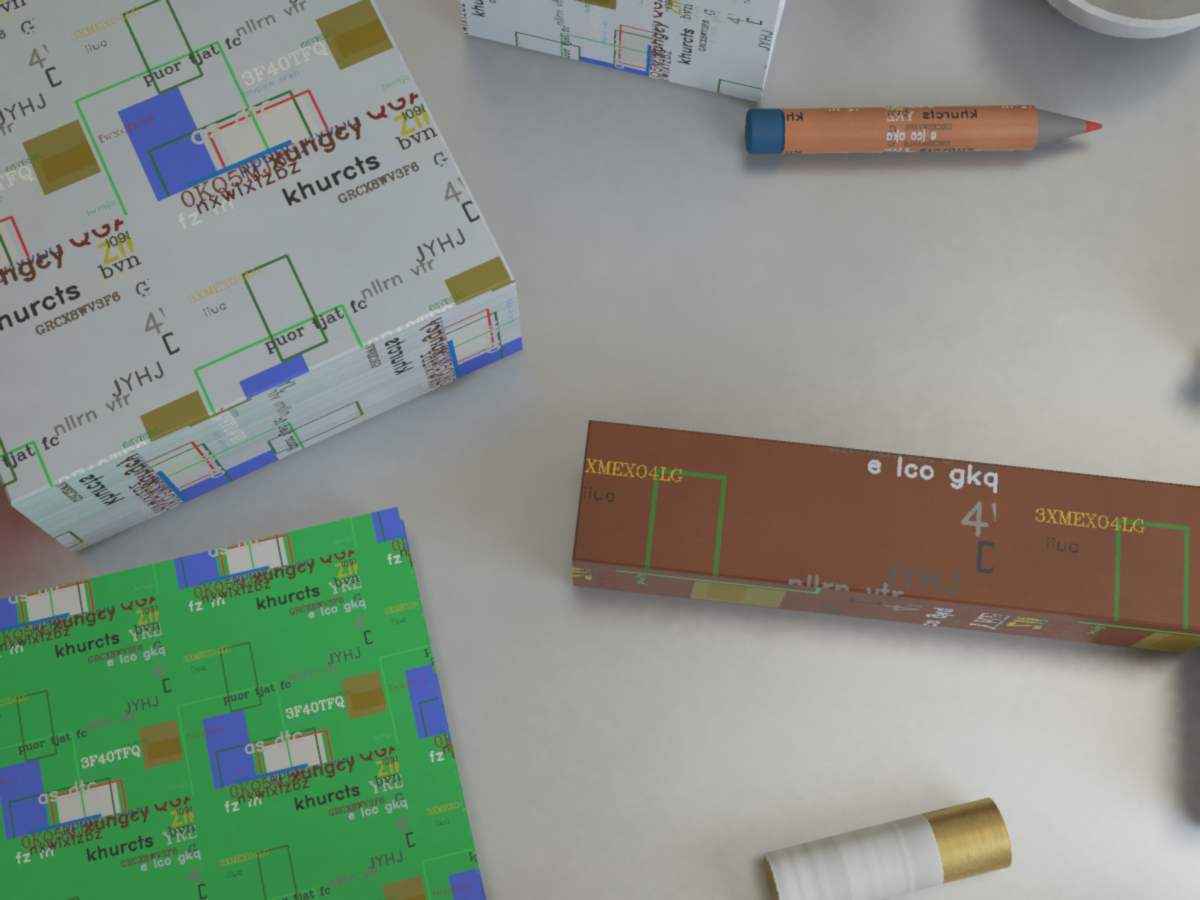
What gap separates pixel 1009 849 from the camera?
49.2 centimetres

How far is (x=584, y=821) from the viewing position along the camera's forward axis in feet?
1.68

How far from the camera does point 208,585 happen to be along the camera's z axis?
51.5 centimetres

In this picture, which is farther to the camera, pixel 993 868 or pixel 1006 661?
pixel 1006 661

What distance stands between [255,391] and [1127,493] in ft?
0.85

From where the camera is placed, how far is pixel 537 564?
535 millimetres

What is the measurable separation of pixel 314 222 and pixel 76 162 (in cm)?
7.5

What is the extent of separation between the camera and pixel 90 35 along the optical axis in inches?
20.37

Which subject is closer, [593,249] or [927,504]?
[927,504]

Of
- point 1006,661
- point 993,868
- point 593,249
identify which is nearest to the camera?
point 993,868

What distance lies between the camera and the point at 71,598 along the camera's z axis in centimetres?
51.3

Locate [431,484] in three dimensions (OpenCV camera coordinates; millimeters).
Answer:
(-54, 11, 542)

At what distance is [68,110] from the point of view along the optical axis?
1.674 ft

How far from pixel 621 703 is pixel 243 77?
0.734 ft

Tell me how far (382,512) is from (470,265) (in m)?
0.08

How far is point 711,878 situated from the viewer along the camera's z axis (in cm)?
50.8

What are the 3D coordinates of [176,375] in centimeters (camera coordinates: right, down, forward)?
(-12.2, -2.1, 48.7)
